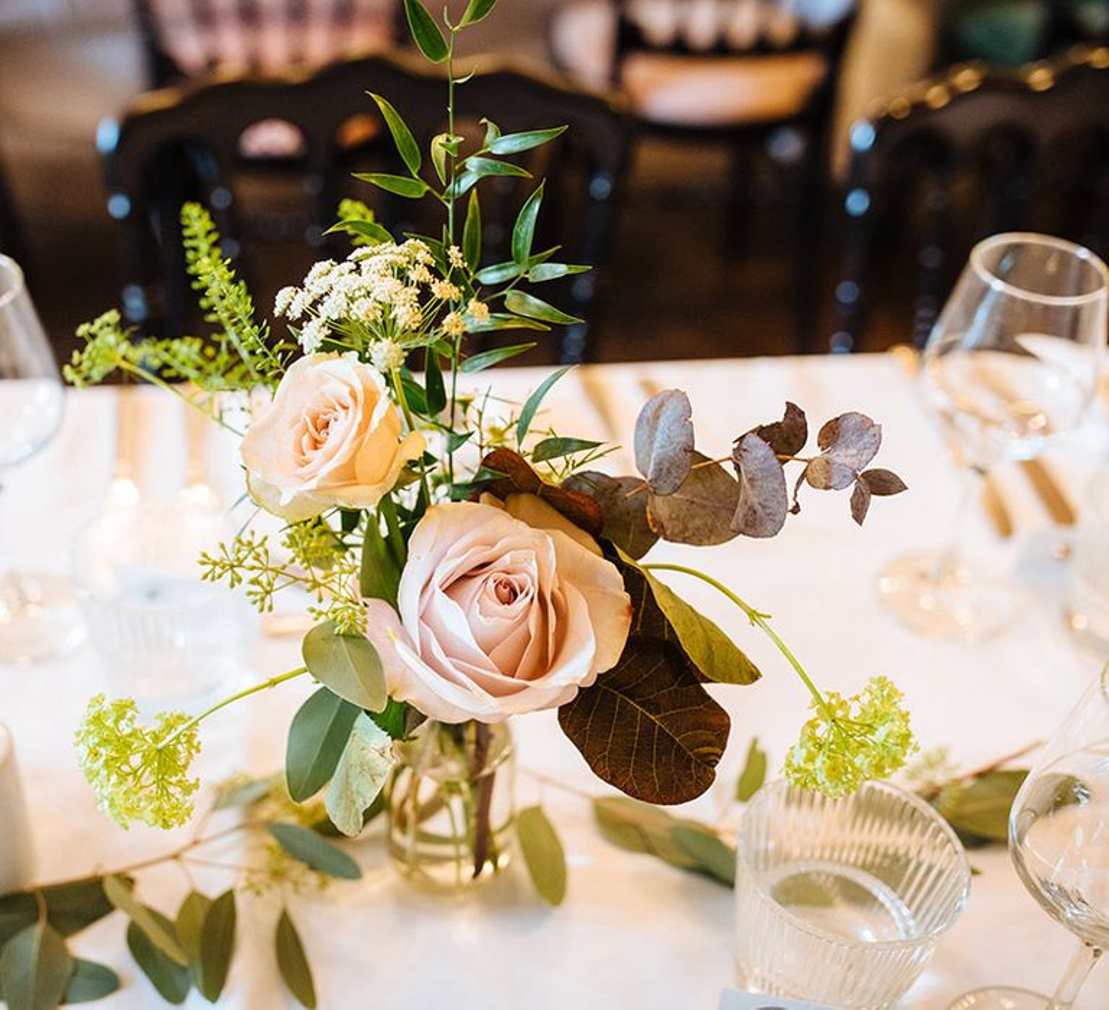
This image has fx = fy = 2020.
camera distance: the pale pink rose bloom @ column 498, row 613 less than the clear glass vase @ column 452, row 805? Yes.
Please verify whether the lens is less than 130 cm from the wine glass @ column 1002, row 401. Yes.
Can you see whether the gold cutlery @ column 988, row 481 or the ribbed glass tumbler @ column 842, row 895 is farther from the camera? The gold cutlery.
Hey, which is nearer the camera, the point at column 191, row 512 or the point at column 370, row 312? The point at column 370, row 312.
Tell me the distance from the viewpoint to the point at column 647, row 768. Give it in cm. 69.7 cm.
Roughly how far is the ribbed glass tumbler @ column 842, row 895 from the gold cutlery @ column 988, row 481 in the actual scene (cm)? 33.4 cm.
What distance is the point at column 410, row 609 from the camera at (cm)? 65.8 cm.
